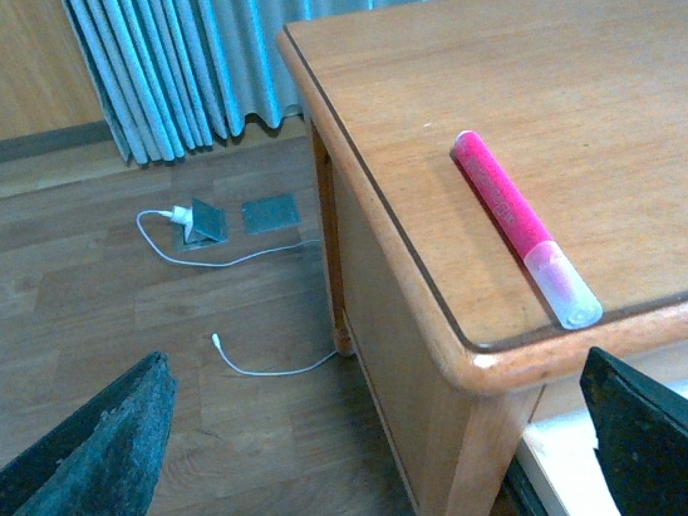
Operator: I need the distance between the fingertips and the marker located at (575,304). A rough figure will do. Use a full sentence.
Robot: The straight-line distance between the gripper tips and the marker is 127 millimetres.
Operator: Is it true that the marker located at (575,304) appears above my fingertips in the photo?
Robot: Yes.
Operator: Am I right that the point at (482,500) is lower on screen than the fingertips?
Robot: Yes.
